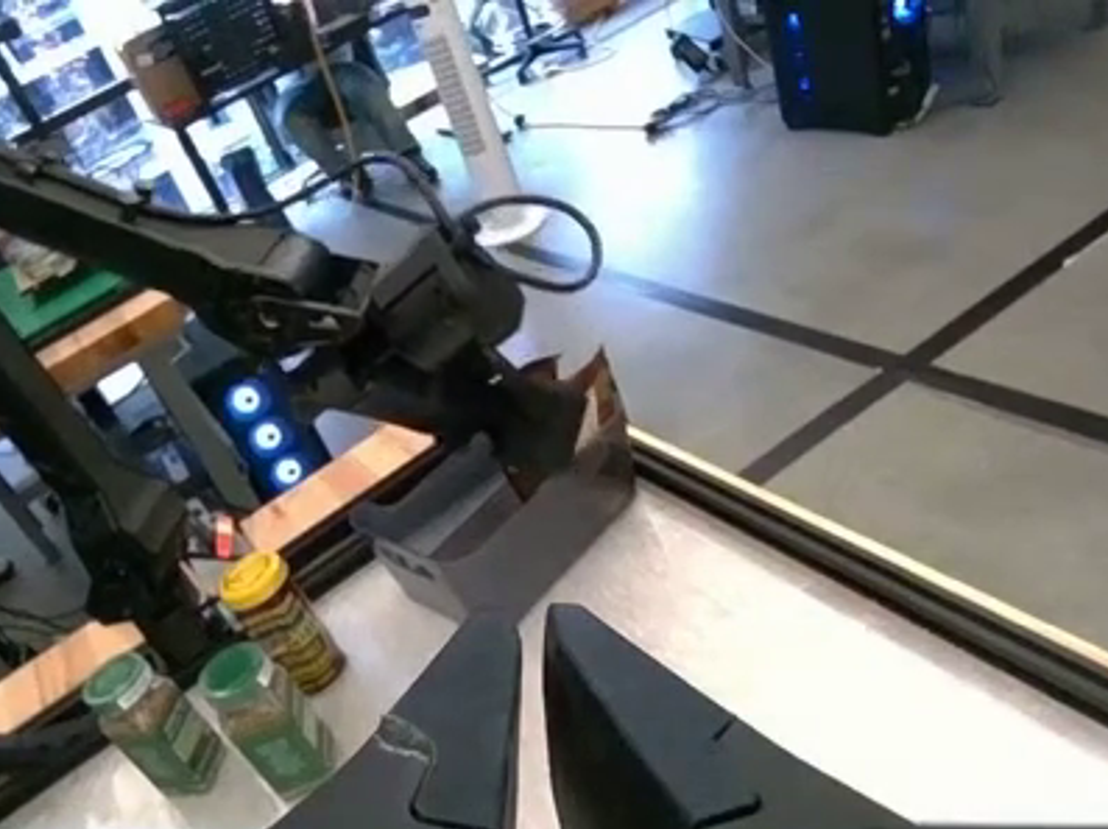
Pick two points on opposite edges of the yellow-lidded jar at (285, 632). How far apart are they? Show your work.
Real size ≈ 11.2 cm
Edges: (240, 559), (320, 687)
Size in the image = √((320 - 240)² + (687 - 559)²) = 151 px
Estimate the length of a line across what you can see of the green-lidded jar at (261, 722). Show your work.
Real size ≈ 4.9 cm
Edges: (237, 743), (299, 691)
Size in the image = √((299 - 237)² + (743 - 691)²) = 81 px
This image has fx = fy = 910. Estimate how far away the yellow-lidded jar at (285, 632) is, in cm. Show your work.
Distance from the camera = focal length · real size / size in the image = 910 · 11.2 / 151 = 67.5 cm
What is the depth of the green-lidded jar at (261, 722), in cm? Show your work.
Distance from the camera = focal length · real size / size in the image = 910 · 4.9 / 81 = 55.0 cm
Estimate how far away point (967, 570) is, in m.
1.580
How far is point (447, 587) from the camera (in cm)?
62.7
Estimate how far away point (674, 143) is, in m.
3.850
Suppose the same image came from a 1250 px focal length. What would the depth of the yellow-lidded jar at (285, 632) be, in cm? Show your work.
Distance from the camera = focal length · real size / size in the image = 1250 · 11.2 / 151 = 92.7 cm
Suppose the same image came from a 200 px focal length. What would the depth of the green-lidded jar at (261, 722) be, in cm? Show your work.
Distance from the camera = focal length · real size / size in the image = 200 · 4.9 / 81 = 12.1 cm
